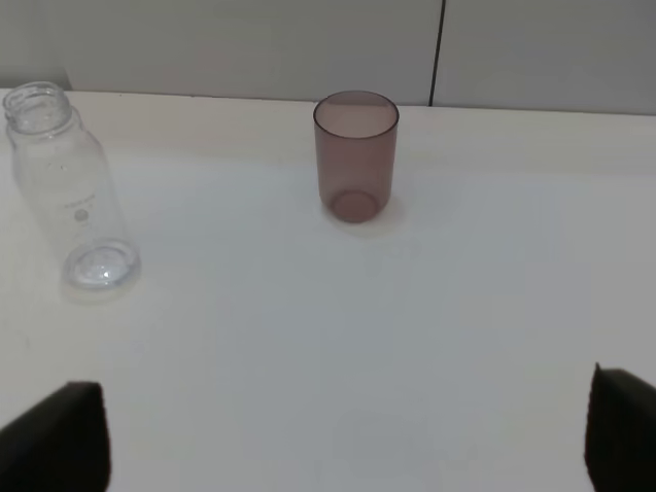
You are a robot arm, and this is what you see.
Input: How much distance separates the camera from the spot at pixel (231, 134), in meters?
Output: Looks like 0.654 meters.
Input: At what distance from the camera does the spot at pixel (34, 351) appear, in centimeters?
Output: It's roughly 45.7 centimeters from the lens.
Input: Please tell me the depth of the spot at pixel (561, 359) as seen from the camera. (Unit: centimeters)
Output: The camera is 45.5 centimeters from the spot at pixel (561, 359).
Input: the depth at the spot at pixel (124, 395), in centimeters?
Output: About 43.2 centimeters from the camera.
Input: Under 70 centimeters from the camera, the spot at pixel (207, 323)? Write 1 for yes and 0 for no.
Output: 1
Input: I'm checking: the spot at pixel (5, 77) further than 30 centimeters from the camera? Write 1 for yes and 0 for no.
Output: 1
